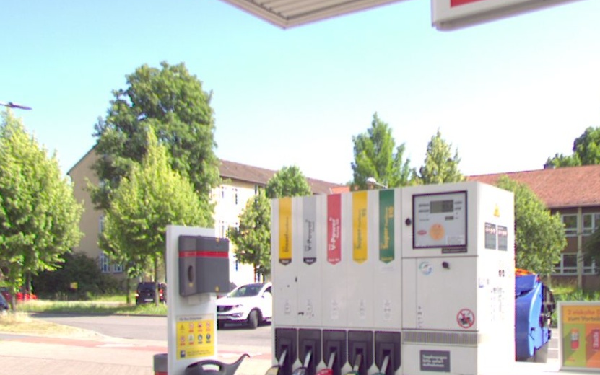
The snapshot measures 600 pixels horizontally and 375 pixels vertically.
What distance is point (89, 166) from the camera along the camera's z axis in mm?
74113

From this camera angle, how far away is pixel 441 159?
36223 mm

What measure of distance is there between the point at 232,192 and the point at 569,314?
3024 inches

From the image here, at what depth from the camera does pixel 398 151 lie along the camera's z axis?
58.8m

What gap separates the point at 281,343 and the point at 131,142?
205 feet

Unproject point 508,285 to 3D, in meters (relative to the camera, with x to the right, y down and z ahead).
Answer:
(1.05, 0.48, 3.55)

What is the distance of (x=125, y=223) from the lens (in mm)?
34507

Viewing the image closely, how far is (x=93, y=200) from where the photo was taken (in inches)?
2462

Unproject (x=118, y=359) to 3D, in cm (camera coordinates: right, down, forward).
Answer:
(-395, 363, 1544)

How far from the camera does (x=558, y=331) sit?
3.20 metres

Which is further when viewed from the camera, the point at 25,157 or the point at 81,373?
the point at 25,157

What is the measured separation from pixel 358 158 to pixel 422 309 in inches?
2136

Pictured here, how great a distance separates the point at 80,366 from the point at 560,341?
11.7m

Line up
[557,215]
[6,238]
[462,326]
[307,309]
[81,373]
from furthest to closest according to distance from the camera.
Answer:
[557,215] → [6,238] → [81,373] → [307,309] → [462,326]

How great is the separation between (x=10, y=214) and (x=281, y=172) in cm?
4177

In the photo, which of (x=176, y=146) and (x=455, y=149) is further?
(x=176, y=146)

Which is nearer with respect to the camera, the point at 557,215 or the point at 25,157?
the point at 25,157

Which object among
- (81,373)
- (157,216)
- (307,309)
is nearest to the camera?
(307,309)

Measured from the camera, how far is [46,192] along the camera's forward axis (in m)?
30.2

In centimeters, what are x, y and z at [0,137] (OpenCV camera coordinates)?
(-1209, -190, 3006)

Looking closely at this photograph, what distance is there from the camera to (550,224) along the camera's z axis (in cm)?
5464

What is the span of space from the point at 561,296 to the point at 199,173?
63.9 metres

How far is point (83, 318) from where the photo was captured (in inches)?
1445
